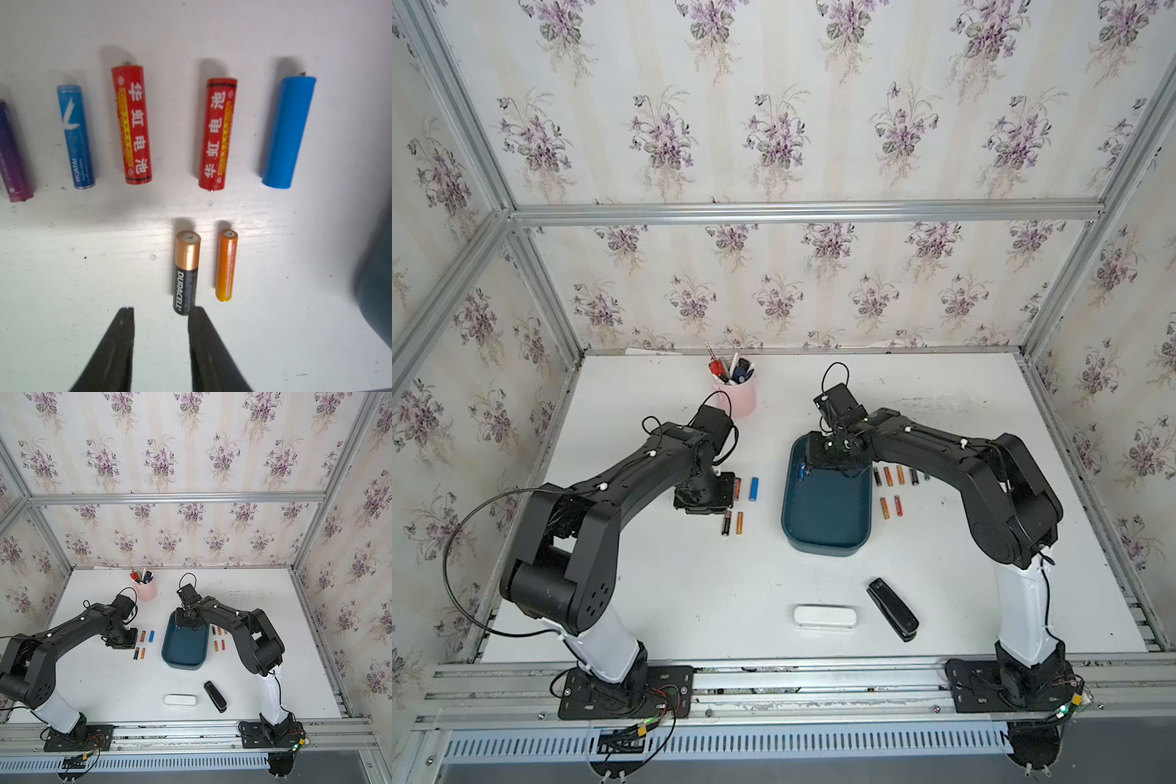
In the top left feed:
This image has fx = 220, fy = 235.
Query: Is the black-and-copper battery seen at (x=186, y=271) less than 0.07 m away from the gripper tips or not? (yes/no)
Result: yes
